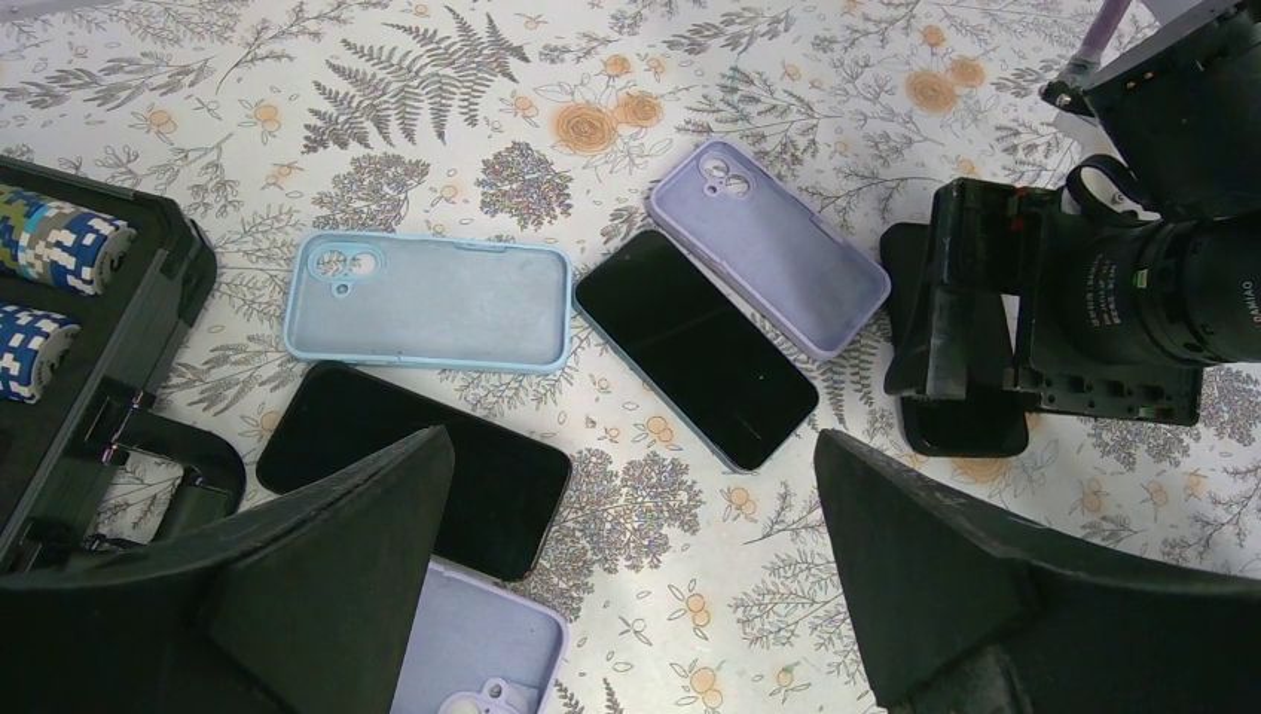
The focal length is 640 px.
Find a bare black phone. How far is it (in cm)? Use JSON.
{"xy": [974, 427], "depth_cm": 37.5}
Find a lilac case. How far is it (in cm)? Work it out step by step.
Location: (724, 208)
Opposite edges: (676, 167), (862, 326)
Apparent span = √((862 − 676)² + (326 − 167)²) = 245 px
True span ≈ 15.4 cm
Depth = focal length × true span / apparent span = 640 × 15.4 / 245 = 40.2 cm
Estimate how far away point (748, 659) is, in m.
0.325
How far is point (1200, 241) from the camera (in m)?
0.219
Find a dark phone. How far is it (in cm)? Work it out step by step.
Location: (668, 319)
Opposite edges: (610, 259), (785, 439)
Apparent span = √((785 − 610)² + (439 − 259)²) = 251 px
True span ≈ 14.4 cm
Depth = focal length × true span / apparent span = 640 × 14.4 / 251 = 36.7 cm
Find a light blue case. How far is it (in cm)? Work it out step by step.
Location: (423, 301)
Opposite edges: (288, 293), (569, 312)
Apparent span = √((569 − 288)² + (312 − 293)²) = 282 px
True span ≈ 15.4 cm
Depth = focal length × true span / apparent span = 640 × 15.4 / 282 = 35.0 cm
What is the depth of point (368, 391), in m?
0.331
